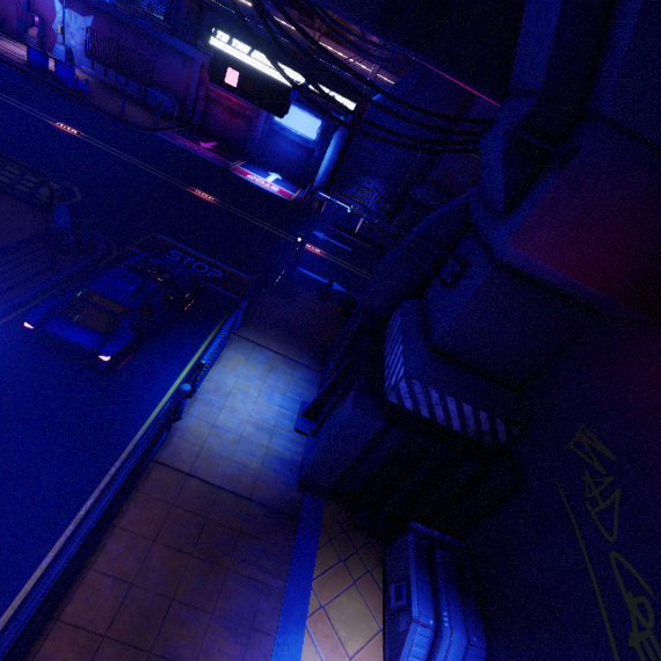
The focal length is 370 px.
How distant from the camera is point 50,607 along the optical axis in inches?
199

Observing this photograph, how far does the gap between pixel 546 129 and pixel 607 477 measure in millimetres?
5432

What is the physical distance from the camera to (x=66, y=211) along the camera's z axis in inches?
441

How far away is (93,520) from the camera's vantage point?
5.10 metres

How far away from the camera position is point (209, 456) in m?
8.05

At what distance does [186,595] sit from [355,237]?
2186 centimetres

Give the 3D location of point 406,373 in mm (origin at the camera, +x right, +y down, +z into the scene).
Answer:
(1435, 840, 7158)

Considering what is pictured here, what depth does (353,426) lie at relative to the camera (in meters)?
7.32

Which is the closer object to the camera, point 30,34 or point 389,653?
point 389,653

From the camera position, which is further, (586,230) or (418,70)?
(418,70)

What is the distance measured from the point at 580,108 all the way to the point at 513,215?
1518mm

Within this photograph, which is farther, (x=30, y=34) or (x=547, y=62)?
(x=30, y=34)

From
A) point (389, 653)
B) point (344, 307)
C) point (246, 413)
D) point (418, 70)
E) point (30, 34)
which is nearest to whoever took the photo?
point (389, 653)

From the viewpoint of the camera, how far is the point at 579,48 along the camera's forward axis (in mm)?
4994

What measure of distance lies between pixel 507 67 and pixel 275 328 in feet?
30.3

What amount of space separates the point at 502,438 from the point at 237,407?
20.3ft

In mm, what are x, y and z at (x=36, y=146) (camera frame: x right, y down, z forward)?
(-12781, -7959, 15706)

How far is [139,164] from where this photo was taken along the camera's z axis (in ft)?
62.3

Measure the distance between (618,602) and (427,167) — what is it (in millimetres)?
26086

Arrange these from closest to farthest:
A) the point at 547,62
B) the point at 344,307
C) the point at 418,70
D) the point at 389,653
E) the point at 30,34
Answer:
the point at 547,62 < the point at 389,653 < the point at 344,307 < the point at 418,70 < the point at 30,34

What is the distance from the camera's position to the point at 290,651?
6.01 meters

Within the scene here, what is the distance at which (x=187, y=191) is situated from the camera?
18.9 meters

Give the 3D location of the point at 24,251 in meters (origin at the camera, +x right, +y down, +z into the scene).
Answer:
(-8.83, -2.28, 10.36)
